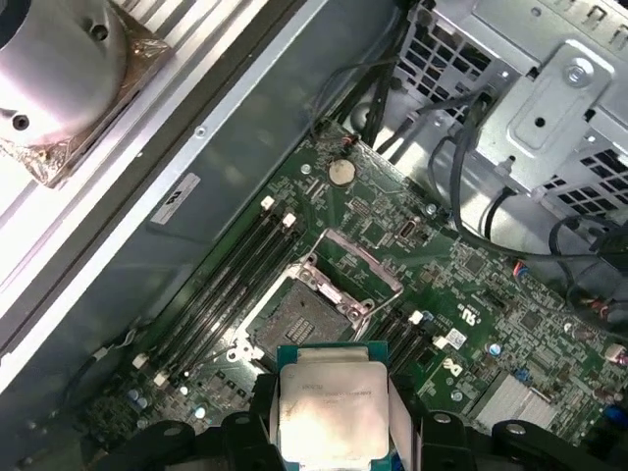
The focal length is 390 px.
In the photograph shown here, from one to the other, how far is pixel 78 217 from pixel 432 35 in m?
0.307

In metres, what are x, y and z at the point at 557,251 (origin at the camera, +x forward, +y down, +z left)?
(0.280, 0.009, -0.179)

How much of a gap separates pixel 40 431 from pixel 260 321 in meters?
0.147

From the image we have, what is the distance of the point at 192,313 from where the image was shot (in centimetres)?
29.5

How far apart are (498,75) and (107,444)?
36.4cm

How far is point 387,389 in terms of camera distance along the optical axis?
0.153 m

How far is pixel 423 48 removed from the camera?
0.263m

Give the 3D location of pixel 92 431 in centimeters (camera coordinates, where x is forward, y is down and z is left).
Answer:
(28.7, 14.3, 16.3)

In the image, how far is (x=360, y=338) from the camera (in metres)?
0.291

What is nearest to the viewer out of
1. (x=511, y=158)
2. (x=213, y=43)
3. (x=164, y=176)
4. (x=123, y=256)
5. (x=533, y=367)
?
(x=164, y=176)

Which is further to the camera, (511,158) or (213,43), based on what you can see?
(213,43)

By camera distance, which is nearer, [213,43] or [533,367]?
[533,367]

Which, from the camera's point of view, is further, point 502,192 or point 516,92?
point 502,192

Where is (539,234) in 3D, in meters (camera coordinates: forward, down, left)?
(0.308, -0.005, -0.181)

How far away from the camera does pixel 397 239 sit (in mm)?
297

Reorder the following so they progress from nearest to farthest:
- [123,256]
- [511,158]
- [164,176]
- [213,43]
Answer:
[164,176]
[123,256]
[511,158]
[213,43]

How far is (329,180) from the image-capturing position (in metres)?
0.300

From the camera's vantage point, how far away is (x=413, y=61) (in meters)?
0.282

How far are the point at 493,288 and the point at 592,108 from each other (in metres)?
0.136

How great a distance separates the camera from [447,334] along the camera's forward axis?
0.954 feet

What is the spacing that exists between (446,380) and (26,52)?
0.365 metres

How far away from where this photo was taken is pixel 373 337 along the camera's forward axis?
0.287 meters

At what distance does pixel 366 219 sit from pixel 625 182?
16.5cm
